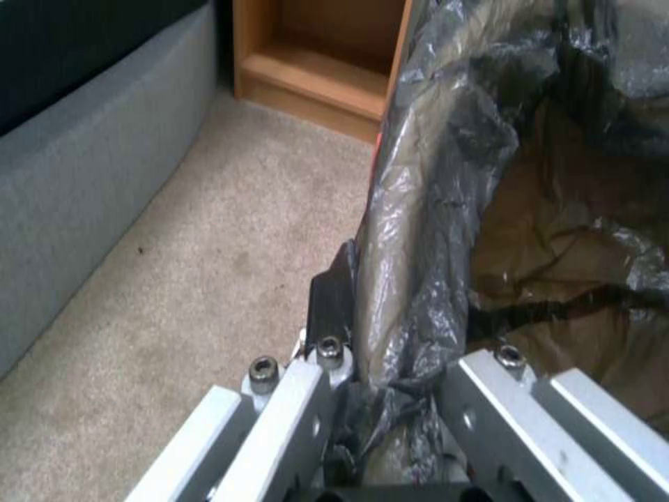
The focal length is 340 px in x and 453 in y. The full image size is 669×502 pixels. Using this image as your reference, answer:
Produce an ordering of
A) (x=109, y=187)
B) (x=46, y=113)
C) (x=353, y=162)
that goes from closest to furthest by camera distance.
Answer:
(x=46, y=113)
(x=109, y=187)
(x=353, y=162)

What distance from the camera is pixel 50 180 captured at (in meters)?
0.399

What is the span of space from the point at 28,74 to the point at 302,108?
560 mm

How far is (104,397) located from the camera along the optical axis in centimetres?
42.3

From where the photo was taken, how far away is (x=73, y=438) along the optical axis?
39.0 centimetres

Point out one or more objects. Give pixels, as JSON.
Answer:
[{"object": "dark liner", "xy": [417, 231]}]

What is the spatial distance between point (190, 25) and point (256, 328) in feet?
1.439

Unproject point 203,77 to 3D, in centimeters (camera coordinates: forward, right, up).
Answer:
(71.0, -26.8, 27.5)

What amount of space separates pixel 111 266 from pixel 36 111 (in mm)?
189

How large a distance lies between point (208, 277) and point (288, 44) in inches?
24.52

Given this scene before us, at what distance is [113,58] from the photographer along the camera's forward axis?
0.491 meters

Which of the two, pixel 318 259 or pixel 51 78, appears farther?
pixel 318 259

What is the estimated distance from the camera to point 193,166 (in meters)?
0.696

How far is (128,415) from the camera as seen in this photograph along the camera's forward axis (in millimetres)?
418

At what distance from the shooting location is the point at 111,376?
43.9cm

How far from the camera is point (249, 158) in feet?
2.436

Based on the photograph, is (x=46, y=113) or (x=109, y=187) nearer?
(x=46, y=113)

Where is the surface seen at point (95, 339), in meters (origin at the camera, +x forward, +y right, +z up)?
(0.459, -0.318, -0.086)
